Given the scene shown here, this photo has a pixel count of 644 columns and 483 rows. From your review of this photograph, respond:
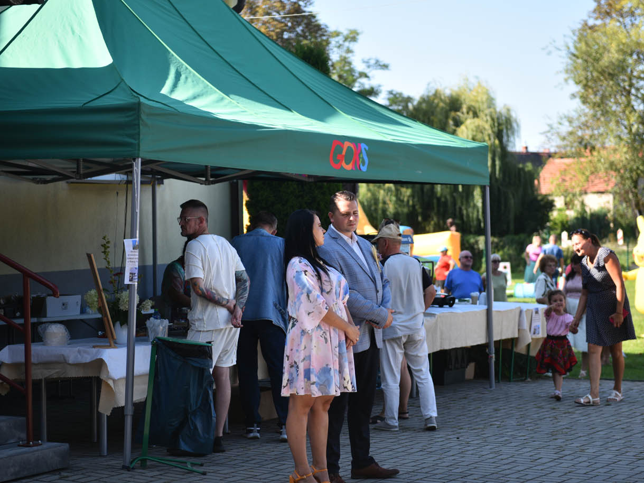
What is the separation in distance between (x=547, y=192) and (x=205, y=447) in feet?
119

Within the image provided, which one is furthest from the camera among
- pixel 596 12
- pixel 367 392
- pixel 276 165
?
pixel 596 12

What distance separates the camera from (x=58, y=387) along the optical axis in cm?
1028

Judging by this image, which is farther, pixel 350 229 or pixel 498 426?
pixel 498 426

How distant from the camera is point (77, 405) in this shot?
9.90 metres

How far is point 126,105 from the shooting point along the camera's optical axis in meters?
6.43

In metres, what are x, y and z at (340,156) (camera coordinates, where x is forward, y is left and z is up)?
(8.07, -0.16, 0.72)

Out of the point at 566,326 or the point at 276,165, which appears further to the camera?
the point at 566,326

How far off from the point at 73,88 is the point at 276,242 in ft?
6.75

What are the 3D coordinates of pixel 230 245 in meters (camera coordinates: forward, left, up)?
(7.36, 0.71, -0.03)

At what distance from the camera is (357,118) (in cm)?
925

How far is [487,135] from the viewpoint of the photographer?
36072 mm

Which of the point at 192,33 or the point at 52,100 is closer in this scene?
the point at 52,100

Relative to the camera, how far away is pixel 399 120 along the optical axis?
10129 millimetres

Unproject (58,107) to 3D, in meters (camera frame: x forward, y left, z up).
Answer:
(6.67, 1.86, 0.95)

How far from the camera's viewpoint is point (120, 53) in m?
7.67

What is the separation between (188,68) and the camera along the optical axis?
8.02 meters

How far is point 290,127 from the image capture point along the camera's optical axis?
25.1ft

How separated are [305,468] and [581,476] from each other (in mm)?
1953

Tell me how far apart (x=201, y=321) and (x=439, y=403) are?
340 cm

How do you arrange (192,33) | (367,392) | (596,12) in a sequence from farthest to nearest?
(596,12) > (192,33) > (367,392)

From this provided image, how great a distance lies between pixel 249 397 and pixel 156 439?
1207 millimetres

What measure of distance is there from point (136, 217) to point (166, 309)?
1.83 metres
